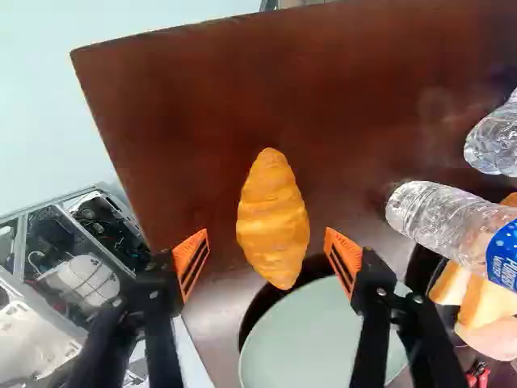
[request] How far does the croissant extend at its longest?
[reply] Approx. 5.1 in.
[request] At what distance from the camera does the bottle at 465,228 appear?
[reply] Approx. 5.7 in.
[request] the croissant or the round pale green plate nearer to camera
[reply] The croissant.
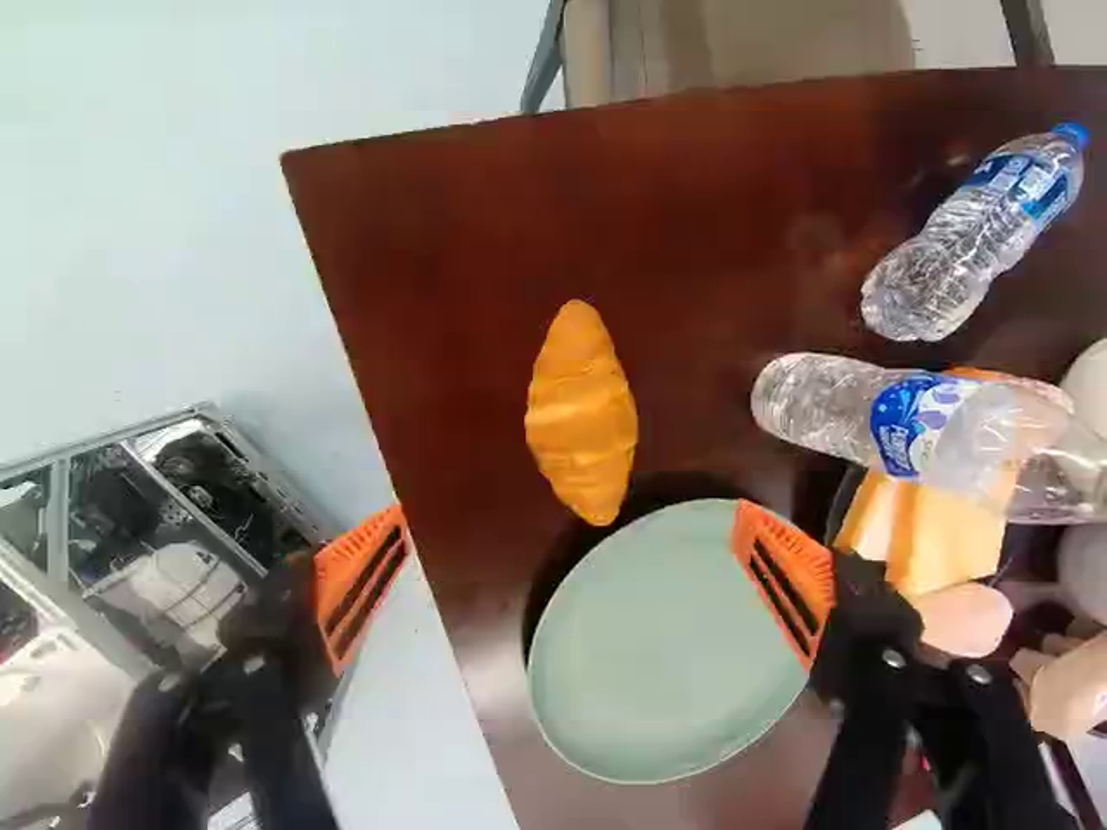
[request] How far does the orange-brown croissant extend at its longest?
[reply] Approx. 4.7 in.
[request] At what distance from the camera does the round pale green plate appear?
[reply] Approx. 13.6 in.
